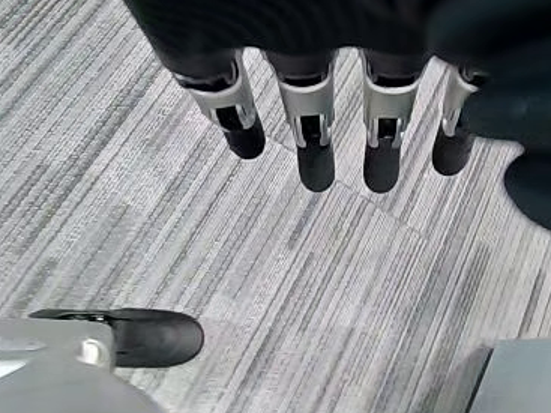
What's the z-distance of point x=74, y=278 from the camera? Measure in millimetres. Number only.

561

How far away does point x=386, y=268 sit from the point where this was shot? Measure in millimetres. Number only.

630

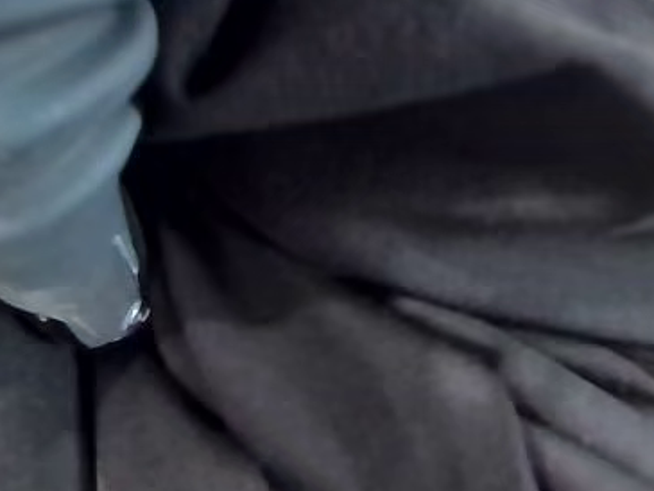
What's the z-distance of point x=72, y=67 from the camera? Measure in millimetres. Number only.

48

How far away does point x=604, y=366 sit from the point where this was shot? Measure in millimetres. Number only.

92

